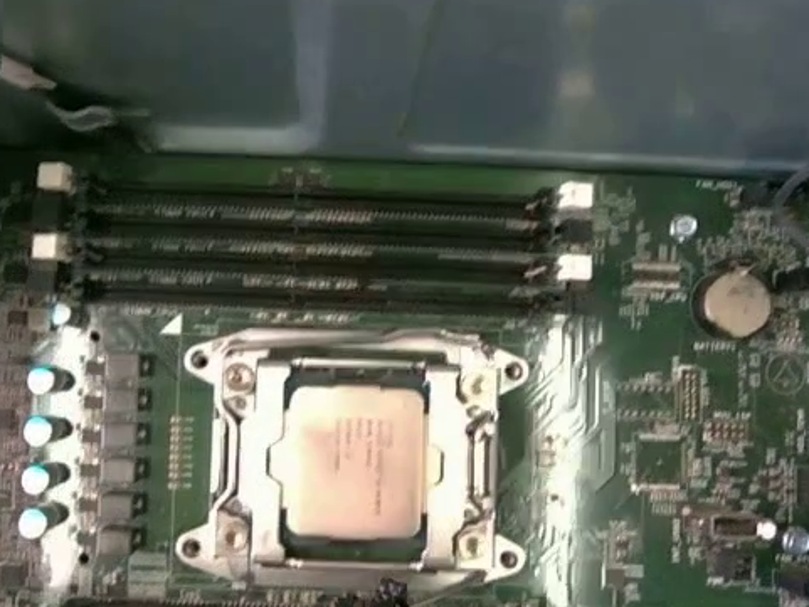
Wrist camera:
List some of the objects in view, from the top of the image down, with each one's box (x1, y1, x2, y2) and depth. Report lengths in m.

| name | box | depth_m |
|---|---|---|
| black RAM slot | [86, 249, 557, 286] | 0.202 |
| silver CPU processor | [175, 328, 530, 592] | 0.194 |
| metal CPU socket bracket | [175, 328, 530, 592] | 0.198 |
| cylindrical capacitor | [27, 365, 74, 397] | 0.193 |
| cylindrical capacitor | [22, 415, 72, 447] | 0.192 |
| cylindrical capacitor | [20, 462, 71, 496] | 0.192 |
| cylindrical capacitor | [17, 503, 69, 540] | 0.191 |

